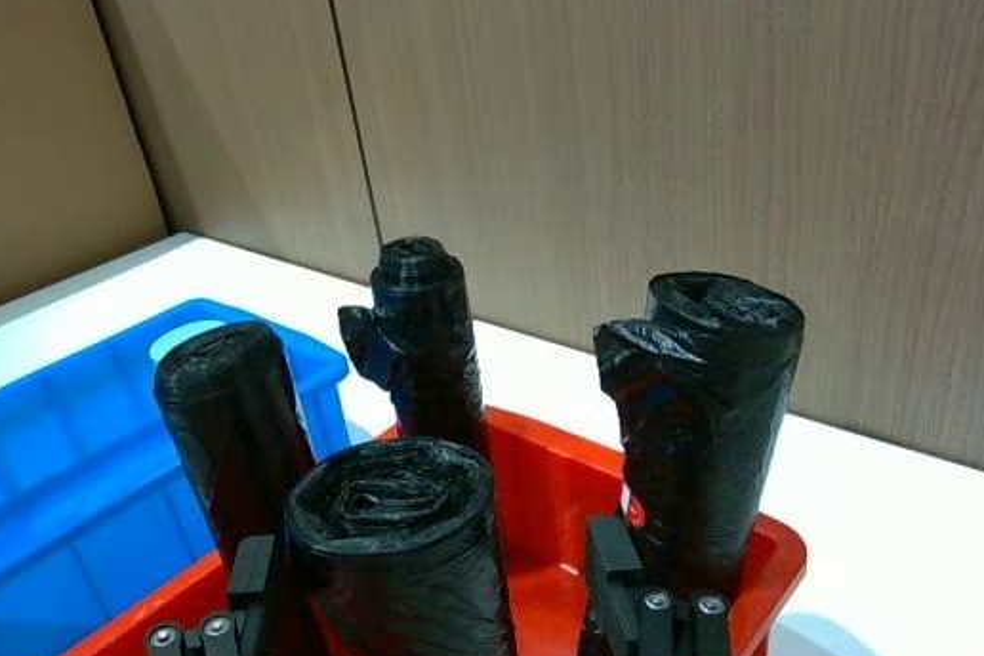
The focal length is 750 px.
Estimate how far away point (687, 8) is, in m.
0.374
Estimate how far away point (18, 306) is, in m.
0.803
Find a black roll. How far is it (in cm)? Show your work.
Location: (389, 523)
Edge pixels: (308, 589), (502, 562)
Apparent span = sqrt((502 - 308)**2 + (589 - 562)**2) = 196 px
Real span ~ 4.4 cm
Distance = focal length * real span / apparent span = 750 * 4.4 / 196 = 16.8 cm
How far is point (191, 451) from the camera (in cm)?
24.0
